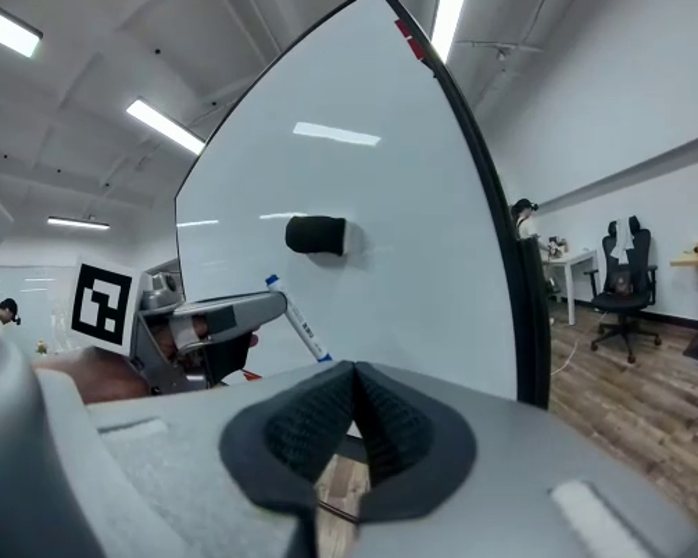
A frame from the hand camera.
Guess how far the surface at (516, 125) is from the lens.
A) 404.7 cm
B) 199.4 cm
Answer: B
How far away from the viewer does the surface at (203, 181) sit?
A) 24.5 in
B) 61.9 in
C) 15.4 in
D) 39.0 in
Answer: A
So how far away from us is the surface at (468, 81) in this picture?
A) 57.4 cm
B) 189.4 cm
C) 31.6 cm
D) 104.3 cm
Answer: B
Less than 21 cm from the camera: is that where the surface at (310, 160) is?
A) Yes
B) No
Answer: B
